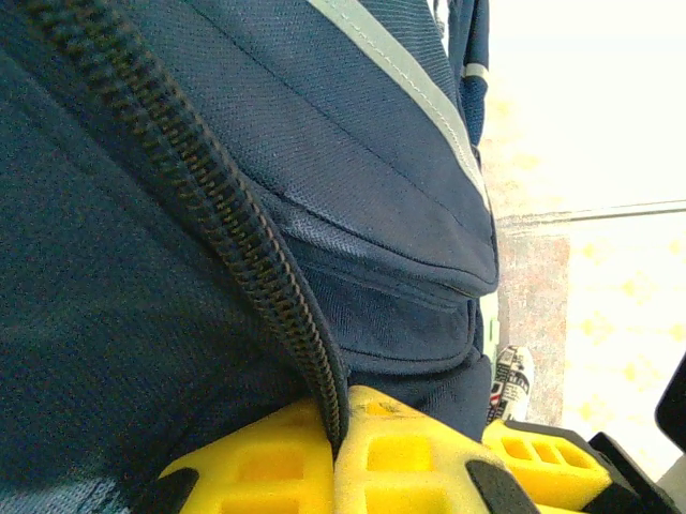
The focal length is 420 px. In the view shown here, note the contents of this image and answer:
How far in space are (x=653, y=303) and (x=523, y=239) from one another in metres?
0.330

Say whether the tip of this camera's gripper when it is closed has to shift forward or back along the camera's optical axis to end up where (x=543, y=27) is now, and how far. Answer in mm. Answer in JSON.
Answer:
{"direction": "forward", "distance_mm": 344}

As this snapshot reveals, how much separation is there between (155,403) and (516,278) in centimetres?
50.9

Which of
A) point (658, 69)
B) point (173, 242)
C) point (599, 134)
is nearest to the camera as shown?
point (173, 242)

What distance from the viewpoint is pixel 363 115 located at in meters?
0.105

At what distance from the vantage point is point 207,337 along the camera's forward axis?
0.070 meters

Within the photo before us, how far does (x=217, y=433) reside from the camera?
0.075 meters

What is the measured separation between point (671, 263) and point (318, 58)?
2.678ft

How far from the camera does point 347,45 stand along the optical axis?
0.097m

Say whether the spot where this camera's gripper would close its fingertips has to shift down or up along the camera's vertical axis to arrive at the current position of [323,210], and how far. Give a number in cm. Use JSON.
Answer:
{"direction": "up", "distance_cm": 4.5}

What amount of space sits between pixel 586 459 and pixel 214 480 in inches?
6.02

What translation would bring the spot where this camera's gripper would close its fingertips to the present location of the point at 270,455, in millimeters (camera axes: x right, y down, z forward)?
(-12, -4, -28)

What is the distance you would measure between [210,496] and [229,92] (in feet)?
0.205

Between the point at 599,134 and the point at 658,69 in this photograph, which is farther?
the point at 599,134

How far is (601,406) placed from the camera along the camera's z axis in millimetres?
686

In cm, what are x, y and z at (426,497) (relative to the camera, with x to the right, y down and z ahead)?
(1.2, 3.3, 5.8)

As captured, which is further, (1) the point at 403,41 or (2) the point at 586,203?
(2) the point at 586,203

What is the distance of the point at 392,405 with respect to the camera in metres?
0.082

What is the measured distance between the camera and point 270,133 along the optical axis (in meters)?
0.079

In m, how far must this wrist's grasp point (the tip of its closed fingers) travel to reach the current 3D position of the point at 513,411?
0.360

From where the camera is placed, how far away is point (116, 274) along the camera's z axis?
6.1cm

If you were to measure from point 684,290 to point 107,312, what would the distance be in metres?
0.842

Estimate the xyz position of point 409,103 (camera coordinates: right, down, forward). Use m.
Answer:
(0.021, -0.045, 0.121)

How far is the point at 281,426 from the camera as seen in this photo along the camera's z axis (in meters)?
0.074

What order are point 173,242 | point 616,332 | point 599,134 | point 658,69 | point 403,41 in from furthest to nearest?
1. point 616,332
2. point 599,134
3. point 658,69
4. point 403,41
5. point 173,242

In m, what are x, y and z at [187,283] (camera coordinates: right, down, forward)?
(-0.023, 0.004, 0.064)

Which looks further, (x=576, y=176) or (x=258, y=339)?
(x=576, y=176)
